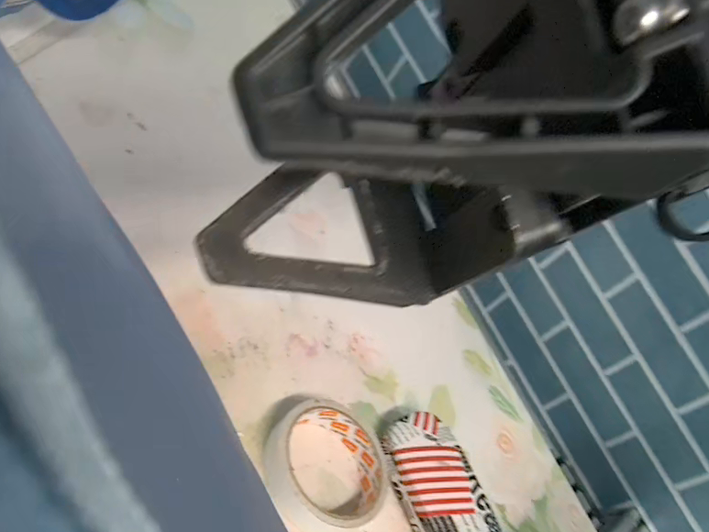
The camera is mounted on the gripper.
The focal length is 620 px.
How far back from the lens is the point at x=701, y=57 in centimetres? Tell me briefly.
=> The camera is 12.3 cm from the point at x=701, y=57.
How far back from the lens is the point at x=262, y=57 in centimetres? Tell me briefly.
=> The camera is 14.2 cm from the point at x=262, y=57.
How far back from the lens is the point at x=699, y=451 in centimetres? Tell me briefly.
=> The camera is 60.8 cm from the point at x=699, y=451.
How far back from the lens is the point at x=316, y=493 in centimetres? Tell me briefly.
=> The camera is 42.2 cm from the point at x=316, y=493.
